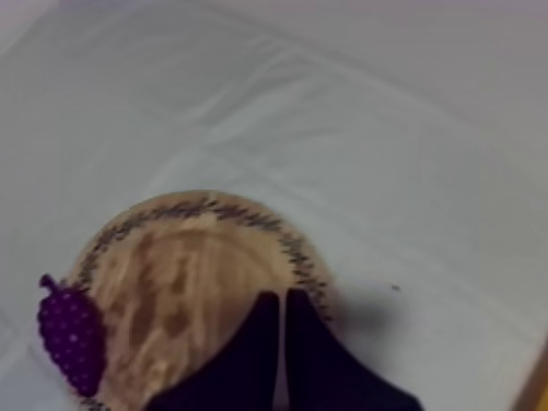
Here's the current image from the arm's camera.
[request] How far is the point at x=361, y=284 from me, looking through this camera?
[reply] 42.1 cm
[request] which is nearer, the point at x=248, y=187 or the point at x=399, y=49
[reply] the point at x=248, y=187
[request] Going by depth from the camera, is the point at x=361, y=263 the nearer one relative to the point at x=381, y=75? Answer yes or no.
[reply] yes
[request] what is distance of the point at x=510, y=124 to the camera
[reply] 49.1 cm
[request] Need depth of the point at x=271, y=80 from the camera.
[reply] 54.7 cm
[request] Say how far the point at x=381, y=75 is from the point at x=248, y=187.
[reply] 23.7 cm
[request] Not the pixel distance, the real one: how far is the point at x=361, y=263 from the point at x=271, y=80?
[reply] 27.1 cm
